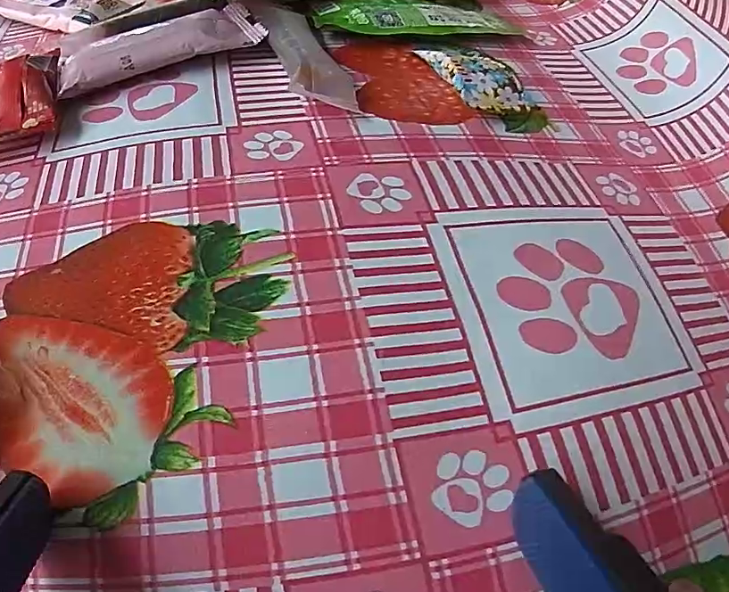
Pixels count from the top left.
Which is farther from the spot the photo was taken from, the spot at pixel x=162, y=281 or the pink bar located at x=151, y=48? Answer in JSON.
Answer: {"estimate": "pink bar located at x=151, y=48"}
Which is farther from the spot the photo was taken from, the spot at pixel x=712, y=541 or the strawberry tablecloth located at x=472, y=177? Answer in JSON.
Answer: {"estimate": "strawberry tablecloth located at x=472, y=177"}
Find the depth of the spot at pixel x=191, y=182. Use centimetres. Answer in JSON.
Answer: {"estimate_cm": 18.7}
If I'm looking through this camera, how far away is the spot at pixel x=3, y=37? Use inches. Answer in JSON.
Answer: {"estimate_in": 10.2}
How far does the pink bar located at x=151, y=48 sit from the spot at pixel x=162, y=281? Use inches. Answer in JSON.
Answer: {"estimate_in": 5.6}
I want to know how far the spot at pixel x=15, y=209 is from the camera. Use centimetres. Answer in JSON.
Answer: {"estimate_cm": 17.2}
